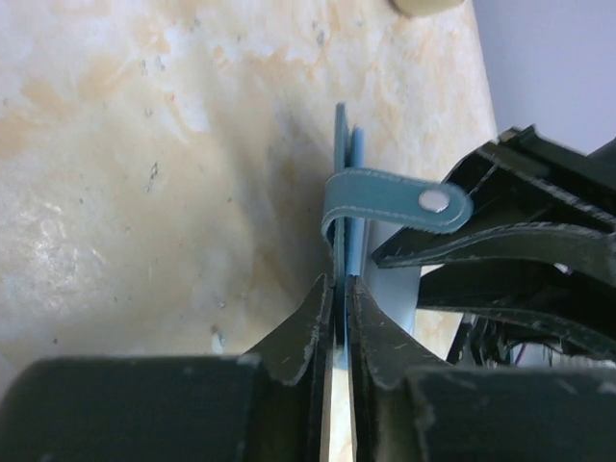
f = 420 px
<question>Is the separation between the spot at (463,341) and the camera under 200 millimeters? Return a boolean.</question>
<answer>false</answer>
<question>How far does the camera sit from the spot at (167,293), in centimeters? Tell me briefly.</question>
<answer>From the viewpoint of this photo, the spot at (167,293) is 14 centimeters away.</answer>
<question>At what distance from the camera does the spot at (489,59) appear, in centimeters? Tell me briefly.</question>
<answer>The z-distance from the camera to the spot at (489,59) is 64 centimeters.</answer>
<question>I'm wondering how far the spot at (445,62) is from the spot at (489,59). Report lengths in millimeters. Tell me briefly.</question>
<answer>A string stretched from the spot at (489,59) to the spot at (445,62) would measure 282 millimeters.</answer>
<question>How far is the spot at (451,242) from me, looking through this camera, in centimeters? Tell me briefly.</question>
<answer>The estimated depth of the spot at (451,242) from the camera is 19 centimeters.</answer>
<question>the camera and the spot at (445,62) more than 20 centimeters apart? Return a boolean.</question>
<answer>true</answer>
